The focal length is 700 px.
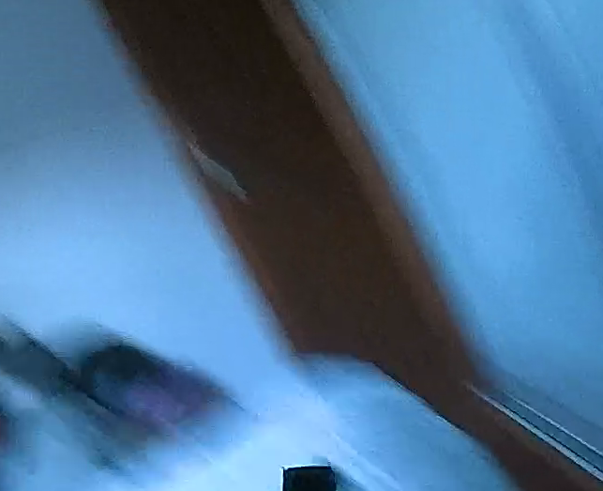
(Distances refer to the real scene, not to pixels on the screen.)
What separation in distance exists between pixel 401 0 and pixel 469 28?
162 mm

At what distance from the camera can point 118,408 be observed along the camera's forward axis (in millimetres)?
2144

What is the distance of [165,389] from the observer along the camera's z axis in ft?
7.29

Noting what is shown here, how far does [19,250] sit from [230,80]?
3.007ft

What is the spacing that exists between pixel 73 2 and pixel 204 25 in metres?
0.48

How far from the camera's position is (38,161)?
2286 millimetres

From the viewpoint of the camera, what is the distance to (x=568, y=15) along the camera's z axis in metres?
0.57

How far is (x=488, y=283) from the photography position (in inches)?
46.43

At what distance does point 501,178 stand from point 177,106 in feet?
5.22

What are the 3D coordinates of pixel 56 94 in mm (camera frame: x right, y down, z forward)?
(-834, -549, 2293)

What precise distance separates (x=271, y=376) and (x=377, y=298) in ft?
1.54

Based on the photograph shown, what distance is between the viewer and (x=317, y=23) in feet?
4.31

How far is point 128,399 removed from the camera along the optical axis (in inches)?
84.97

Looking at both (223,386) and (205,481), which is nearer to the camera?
(205,481)

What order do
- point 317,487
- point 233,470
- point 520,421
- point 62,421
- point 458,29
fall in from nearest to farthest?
point 317,487 → point 233,470 → point 458,29 → point 520,421 → point 62,421

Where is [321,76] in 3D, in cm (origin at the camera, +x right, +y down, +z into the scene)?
(3.8, -34.0, 137.4)

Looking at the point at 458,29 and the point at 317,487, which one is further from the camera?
the point at 458,29

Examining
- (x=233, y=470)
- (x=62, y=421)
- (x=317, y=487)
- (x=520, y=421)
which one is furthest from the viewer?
(x=62, y=421)

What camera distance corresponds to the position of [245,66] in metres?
2.33

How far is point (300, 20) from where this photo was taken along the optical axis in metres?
1.35

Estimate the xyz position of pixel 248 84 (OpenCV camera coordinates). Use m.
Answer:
(-0.178, -0.549, 2.334)

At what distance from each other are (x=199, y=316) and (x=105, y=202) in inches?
20.22

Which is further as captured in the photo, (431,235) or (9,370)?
(9,370)
